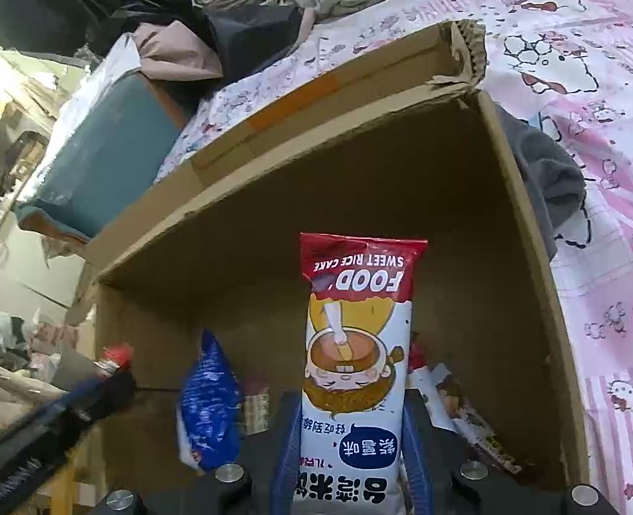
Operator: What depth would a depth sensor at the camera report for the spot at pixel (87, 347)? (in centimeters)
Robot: 179.0 centimeters.
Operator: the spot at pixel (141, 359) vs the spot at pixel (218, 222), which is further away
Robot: The spot at pixel (141, 359).
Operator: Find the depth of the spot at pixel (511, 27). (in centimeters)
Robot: 34.5 centimeters.
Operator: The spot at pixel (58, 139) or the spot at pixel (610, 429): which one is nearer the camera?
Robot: The spot at pixel (610, 429).
